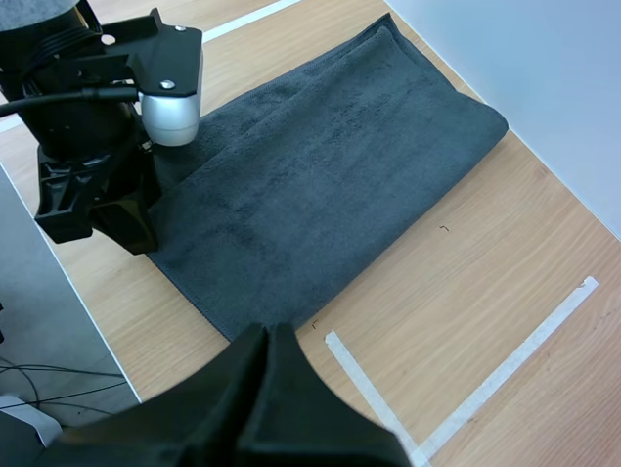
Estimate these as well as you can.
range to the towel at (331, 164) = 37.4 centimetres.
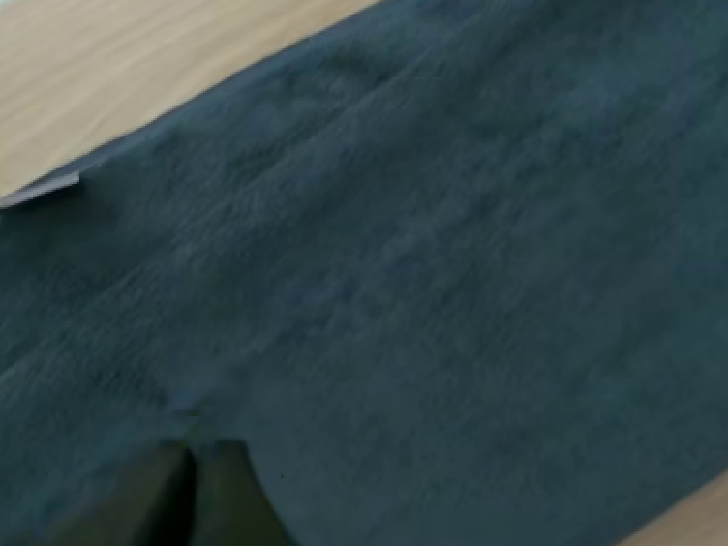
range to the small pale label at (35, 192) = 30.3 centimetres.
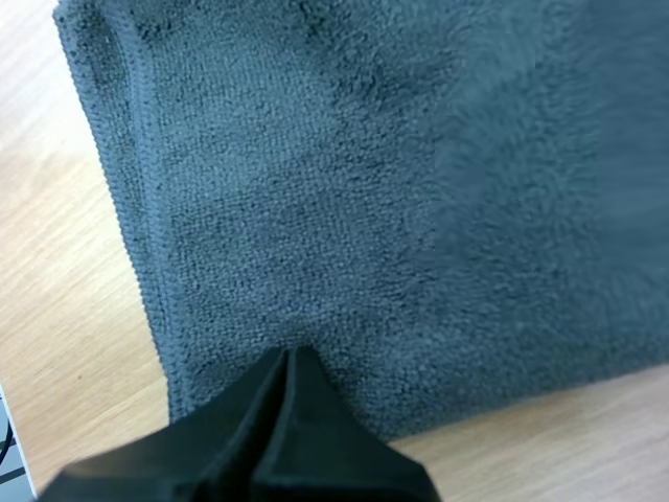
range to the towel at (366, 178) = 10.9 centimetres.
